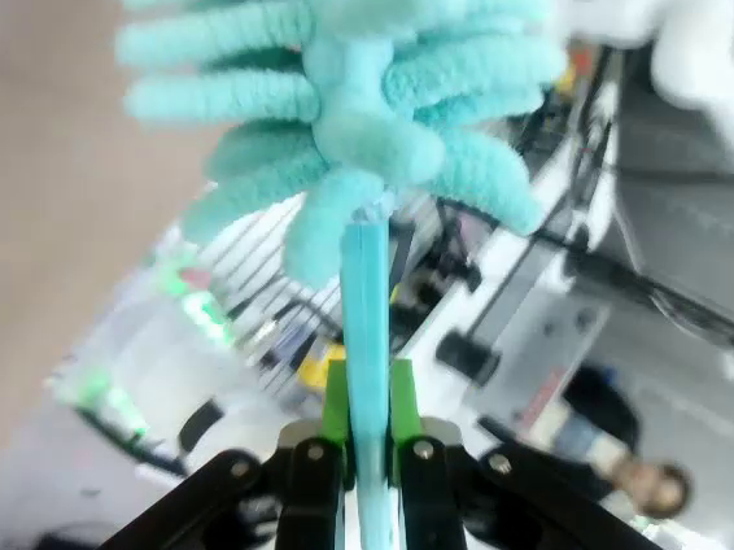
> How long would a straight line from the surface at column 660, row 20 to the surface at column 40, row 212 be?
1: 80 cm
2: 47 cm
1
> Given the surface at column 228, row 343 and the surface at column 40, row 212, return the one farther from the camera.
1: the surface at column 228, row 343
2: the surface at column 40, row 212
1
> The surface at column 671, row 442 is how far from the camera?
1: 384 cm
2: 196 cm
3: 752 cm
2
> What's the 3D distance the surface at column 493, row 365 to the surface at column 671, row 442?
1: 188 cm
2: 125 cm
1
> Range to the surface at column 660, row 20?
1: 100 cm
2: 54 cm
2
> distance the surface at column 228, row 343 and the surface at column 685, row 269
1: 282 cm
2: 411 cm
1
